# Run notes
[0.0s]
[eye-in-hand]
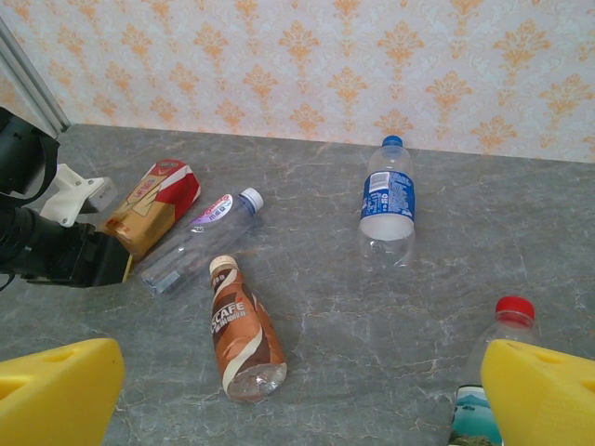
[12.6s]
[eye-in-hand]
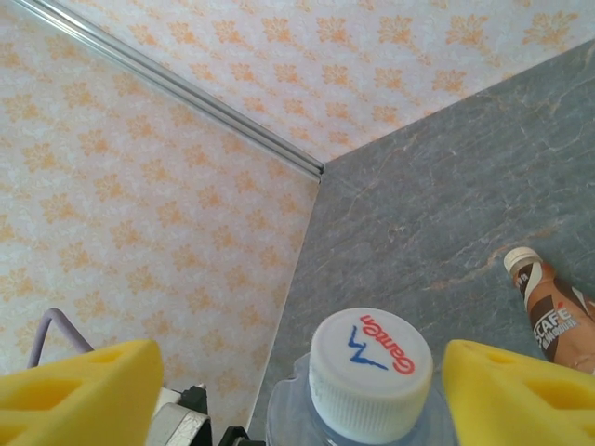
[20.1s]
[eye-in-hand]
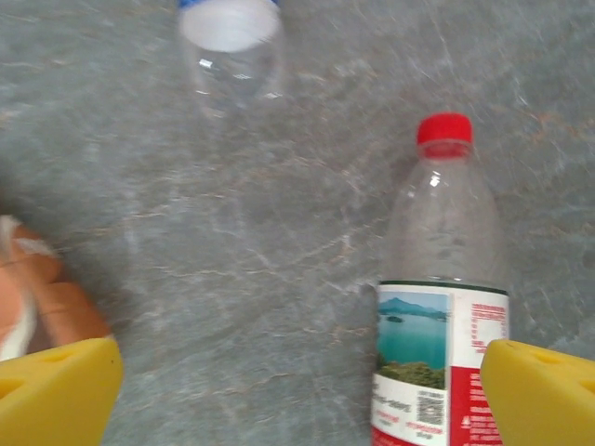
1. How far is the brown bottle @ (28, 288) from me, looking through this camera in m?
From the viewpoint of this photo, the brown bottle @ (28, 288) is 0.169 m away.
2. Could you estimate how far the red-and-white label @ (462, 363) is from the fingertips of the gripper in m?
The gap from the gripper tips to the red-and-white label @ (462, 363) is around 0.103 m.
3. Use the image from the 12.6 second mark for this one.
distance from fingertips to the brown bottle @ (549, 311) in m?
From the end effector fingertips to the brown bottle @ (549, 311) it is 0.294 m.
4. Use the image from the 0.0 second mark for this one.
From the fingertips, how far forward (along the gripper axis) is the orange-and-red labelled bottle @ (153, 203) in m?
The along-axis distance from the fingertips to the orange-and-red labelled bottle @ (153, 203) works out to 0.361 m.
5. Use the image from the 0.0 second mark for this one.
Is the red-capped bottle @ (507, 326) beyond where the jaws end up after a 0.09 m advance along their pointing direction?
Yes
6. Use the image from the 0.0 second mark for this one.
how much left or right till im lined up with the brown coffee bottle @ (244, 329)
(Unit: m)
The lateral shift required before the jaws line up with the brown coffee bottle @ (244, 329) is 0.053 m to the left.
